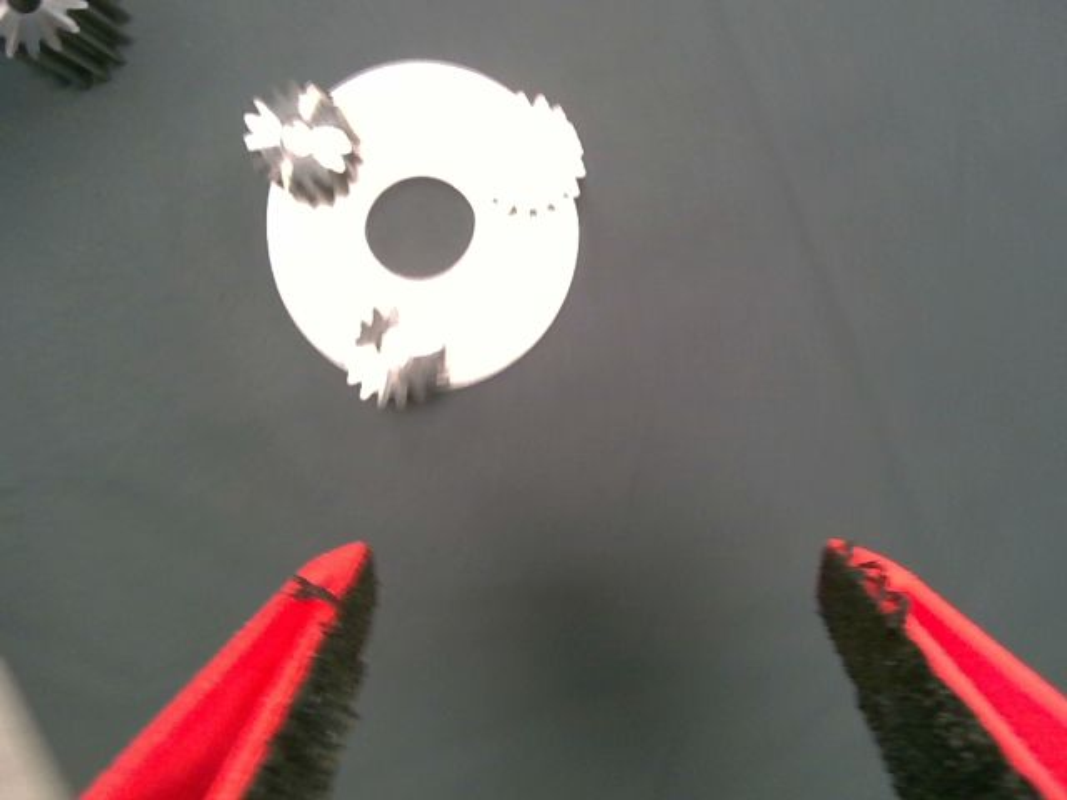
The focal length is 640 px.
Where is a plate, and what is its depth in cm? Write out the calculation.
Position in the image: (502, 284)
Endpoints: (267, 232), (579, 232)
Span in pixels = 579 − 267 = 312 px
Actual span ≈ 13.9 cm
Distance from the camera = focal length × actual span ÷ span in pixels = 640 × 13.9 ÷ 312 = 28.5 cm
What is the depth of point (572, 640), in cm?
29.4
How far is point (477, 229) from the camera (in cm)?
27.9
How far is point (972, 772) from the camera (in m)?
0.062
